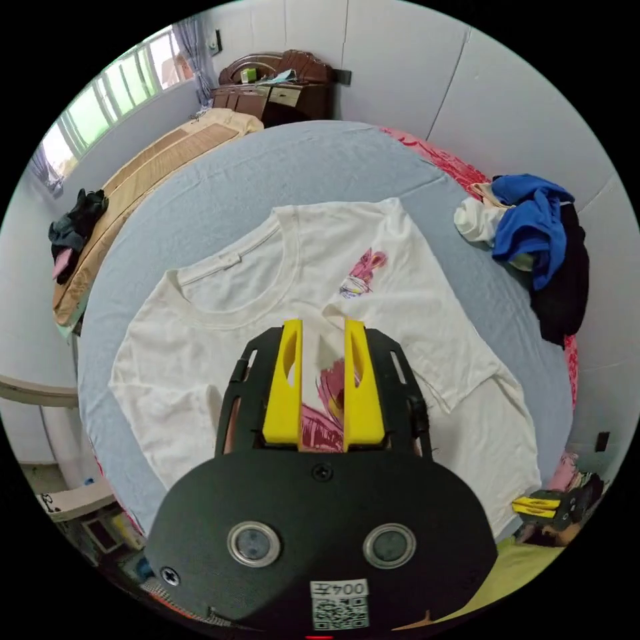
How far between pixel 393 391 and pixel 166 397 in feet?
0.870

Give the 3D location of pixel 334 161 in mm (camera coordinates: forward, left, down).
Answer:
(289, -21, -328)

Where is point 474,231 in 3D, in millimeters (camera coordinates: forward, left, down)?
(231, -255, -161)

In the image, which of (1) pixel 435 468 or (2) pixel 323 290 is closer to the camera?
(1) pixel 435 468

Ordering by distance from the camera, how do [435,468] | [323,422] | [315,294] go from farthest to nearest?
1. [315,294]
2. [323,422]
3. [435,468]

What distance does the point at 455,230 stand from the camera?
0.261 meters

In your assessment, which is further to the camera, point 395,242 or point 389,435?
point 395,242

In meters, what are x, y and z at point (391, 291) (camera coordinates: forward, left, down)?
(0.222, -0.084, -0.044)

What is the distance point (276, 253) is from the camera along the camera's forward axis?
22.9cm

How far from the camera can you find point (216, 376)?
19.4cm

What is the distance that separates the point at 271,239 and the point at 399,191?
25.0 cm

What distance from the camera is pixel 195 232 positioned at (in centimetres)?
24.2

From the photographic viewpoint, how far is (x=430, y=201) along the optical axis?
0.899ft

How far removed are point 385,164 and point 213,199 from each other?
35.2 cm

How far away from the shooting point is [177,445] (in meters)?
0.165

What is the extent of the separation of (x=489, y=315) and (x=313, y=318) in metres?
0.274

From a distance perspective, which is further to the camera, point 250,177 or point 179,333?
point 250,177

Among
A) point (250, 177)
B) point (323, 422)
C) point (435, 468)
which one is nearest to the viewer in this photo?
point (435, 468)

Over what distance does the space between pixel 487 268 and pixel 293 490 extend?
394 millimetres

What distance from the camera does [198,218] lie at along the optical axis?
249 mm

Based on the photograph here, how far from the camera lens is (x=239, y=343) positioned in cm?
20.4

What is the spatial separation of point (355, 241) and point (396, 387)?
0.213m

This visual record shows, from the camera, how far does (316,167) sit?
0.927ft
